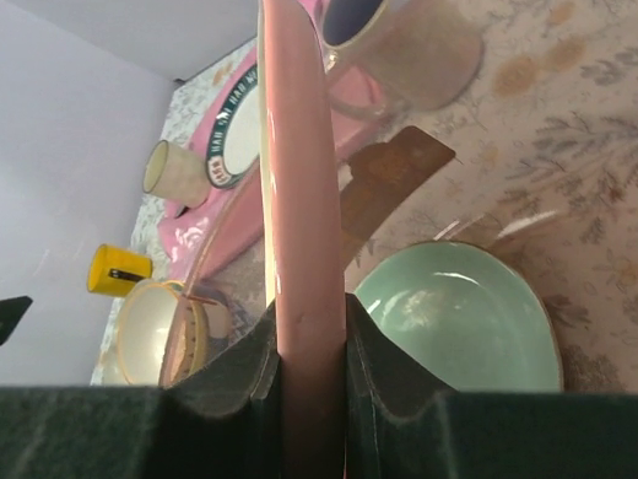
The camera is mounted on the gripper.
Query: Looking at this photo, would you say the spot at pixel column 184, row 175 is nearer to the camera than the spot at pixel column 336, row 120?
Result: No
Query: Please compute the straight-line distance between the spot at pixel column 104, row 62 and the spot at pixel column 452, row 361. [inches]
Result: Roughly 39.4 in
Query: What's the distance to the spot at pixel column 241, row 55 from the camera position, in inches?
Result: Roughly 33.4 in
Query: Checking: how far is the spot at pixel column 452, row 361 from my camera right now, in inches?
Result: Roughly 13.4 in
